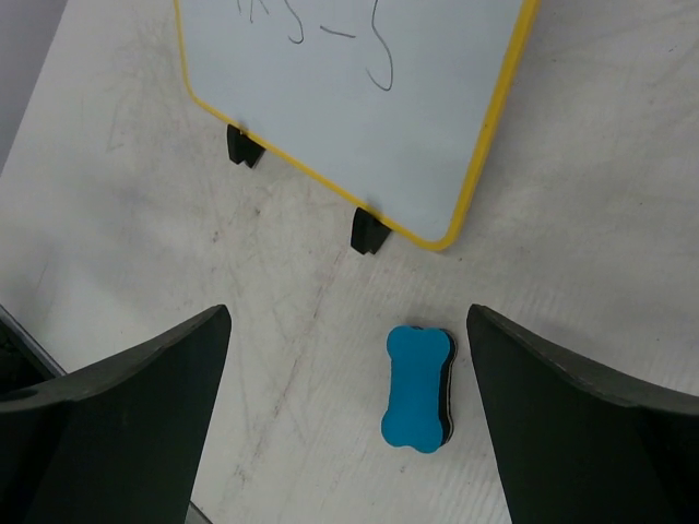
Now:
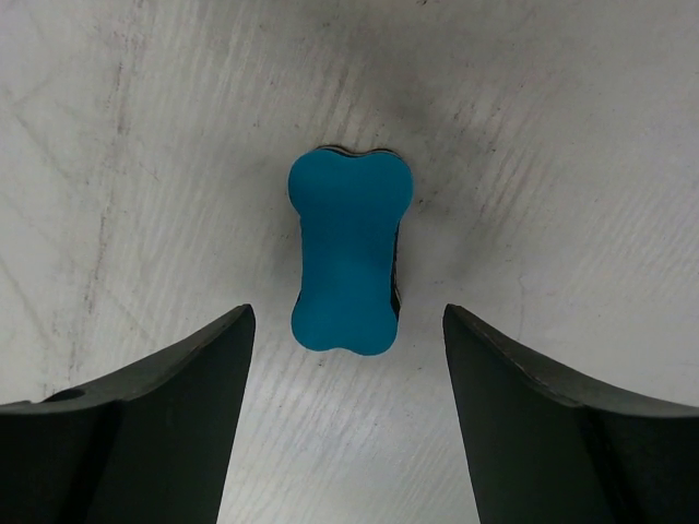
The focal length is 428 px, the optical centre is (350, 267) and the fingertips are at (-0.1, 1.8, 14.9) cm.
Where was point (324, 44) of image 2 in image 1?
[413, 278]
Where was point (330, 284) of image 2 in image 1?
[404, 401]
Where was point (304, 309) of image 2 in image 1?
[388, 419]
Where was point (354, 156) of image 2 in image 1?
[421, 329]
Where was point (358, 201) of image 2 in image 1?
[421, 352]
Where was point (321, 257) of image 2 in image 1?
[400, 384]
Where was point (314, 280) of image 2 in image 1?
[395, 399]
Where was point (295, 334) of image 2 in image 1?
[383, 435]
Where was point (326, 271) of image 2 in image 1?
[402, 393]
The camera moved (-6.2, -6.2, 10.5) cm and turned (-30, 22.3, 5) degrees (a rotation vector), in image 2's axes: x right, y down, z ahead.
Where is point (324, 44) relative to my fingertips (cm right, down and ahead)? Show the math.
Match in image 1: (413, 278)
Lens distortion: small
With the camera's turn undone = (413, 278) rotated by (30, -22.3, -5) degrees = (226, 30)
Parallax in x = 226 − 324 = -98 px
Pixels from centre = 226 − 350 = -124 px
Depth = (focal length × move right − pixels from centre × move ahead) / parallax = (428 × (-6.2) − (-124) × 10.5) / (-98) = (-2653.6 − (-1302)) / (-98) = -1351.6 / (-98) = 13.8 cm
Right of the camera = (x − centre x) × depth / focal length = (324 − 350) × 13.8 / 428 = -0.8 cm
Down from the camera = (y − centre y) × depth / focal length = (44 − 267) × 13.8 / 428 = -7.2 cm
Offset = (right, down, depth) − fingertips = (-0.8, -7.2, 13.8) − (-0.1, 1.8, 14.9) = (-0.7, -9.0, -1.1) cm
If I closed now, would that point be between the fingertips? no
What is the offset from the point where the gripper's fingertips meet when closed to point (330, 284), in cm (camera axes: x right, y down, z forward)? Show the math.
Match in image 1: (404, 401)
Lens distortion: small
With the camera's turn undone = (404, 401) rotated by (30, -22.3, -5) degrees = (233, 171)
Parallax in y = 171 − 284 = -113 px
Pixels from centre = 171 − 267 = -96 px
Depth = (focal length × move down − pixels from centre × move ahead) / parallax = (428 × (-6.2) − (-96) × 10.5) / (-113) = (-2653.6 − (-1008)) / (-113) = -1645.6 / (-113) = 14.6 cm
Right of the camera = (x − centre x) × depth / focal length = (330 − 350) × 14.6 / 428 = -0.7 cm
Down from the camera = (y − centre y) × depth / focal length = (284 − 267) × 14.6 / 428 = 0.6 cm
Offset = (right, down, depth) − fingertips = (-0.7, 0.6, 14.6) − (-0.1, 1.8, 14.9) = (-0.6, -1.2, -0.3) cm
If I closed now, would that point be between the fingertips? maybe
